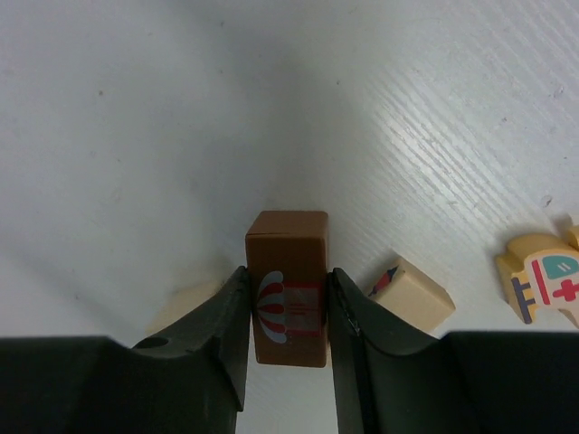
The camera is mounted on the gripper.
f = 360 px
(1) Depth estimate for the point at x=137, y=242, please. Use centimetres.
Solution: 16.9 centimetres
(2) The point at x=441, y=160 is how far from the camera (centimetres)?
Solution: 14.1 centimetres
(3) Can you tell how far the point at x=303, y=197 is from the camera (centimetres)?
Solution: 15.2 centimetres
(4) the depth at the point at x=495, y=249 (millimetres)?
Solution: 150 millimetres
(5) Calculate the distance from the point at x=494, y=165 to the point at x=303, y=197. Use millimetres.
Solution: 77 millimetres
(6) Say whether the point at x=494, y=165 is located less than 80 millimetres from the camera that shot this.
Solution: No
